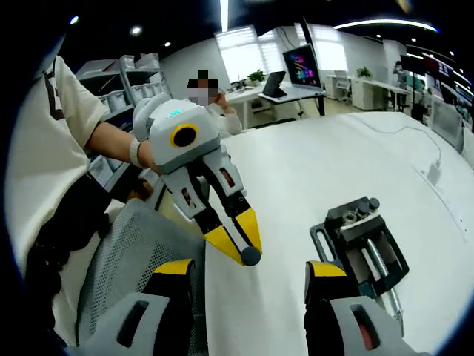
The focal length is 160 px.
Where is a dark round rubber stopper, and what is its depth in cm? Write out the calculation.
Pixel: (250, 255)
Edges: (241, 255), (260, 255)
Apparent size = 260 - 241 = 19 px
True size ≈ 1.7 cm
Distance from the camera = focal length * true size / apparent size = 160 * 1.7 / 19 = 14.3 cm
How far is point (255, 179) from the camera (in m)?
0.377
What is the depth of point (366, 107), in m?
2.444
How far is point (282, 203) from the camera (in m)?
0.298
